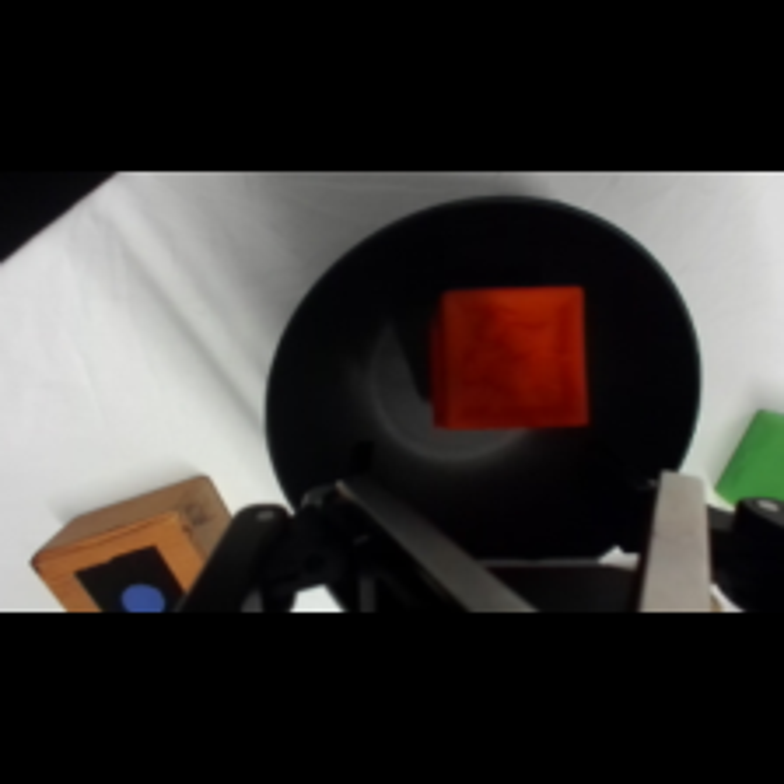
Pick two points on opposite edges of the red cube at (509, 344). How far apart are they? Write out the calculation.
Real size ≈ 5.1 cm
Edge pixels: (509, 288), (509, 428)
Size in pixels = 428 − 288 = 140 px
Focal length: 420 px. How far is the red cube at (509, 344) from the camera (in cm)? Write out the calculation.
Depth = focal length × real size / size in pixels = 420 × 5.1 / 140 = 15.3 cm
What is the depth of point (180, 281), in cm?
20.9
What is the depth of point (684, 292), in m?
0.212
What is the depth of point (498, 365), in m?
0.154
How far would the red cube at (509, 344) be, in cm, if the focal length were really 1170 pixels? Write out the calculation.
Depth = focal length × real size / size in pixels = 1170 × 5.1 / 140 = 42.6 cm
